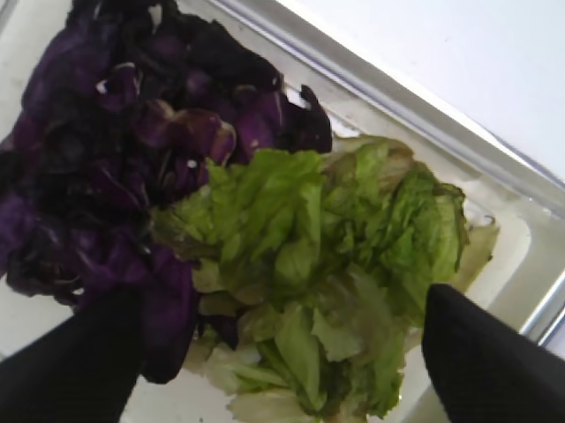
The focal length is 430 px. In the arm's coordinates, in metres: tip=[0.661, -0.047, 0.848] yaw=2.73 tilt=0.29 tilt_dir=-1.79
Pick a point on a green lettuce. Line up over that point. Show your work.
Green lettuce: pixel (297, 238)
Spot straight below the gripper: (288, 288)
Offset right in the image ~ 0.004 m
Offset up in the image ~ 0.017 m
Image right, in the arm's axes = (cos(yaw), sin(yaw)) = (cos(2.73), sin(2.73)) = (-0.916, 0.400)
Image up, in the arm's axes = (-sin(yaw), cos(yaw)) = (-0.400, -0.916)
Move = offset right * image right + offset up * image up = 0.004 * (-0.916, 0.400) + 0.017 * (-0.400, -0.916) = (-0.010, -0.014) m
Target = tip + move = (0.661, -0.047) + (-0.010, -0.014) = (0.651, -0.061) m
Distance to move = sqrt((-0.010)**2 + (-0.014)**2) = 0.017 m
Lined up before moving (within 0.02 m)? 0.017 < 0.02, so yes
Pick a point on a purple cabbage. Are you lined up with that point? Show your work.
Purple cabbage: pixel (115, 133)
Spot straight below the gripper: (288, 288)
Offset right in the image ~ -0.063 m
Offset up in the image ~ 0.052 m
Image right, in the arm's axes = (cos(yaw), sin(yaw)) = (cos(2.73), sin(2.73)) = (-0.916, 0.400)
Image up, in the arm's axes = (-sin(yaw), cos(yaw)) = (-0.400, -0.916)
Move = offset right * image right + offset up * image up = -0.063 * (-0.916, 0.400) + 0.052 * (-0.400, -0.916) = (0.037, -0.073) m
Target = tip + move = (0.661, -0.047) + (0.037, -0.073) = (0.698, -0.120) m
Distance to move = sqrt(0.037**2 + (-0.073)**2) = 0.082 m
Lined up (within 0.02 m)? 0.082 >= 0.02, so no
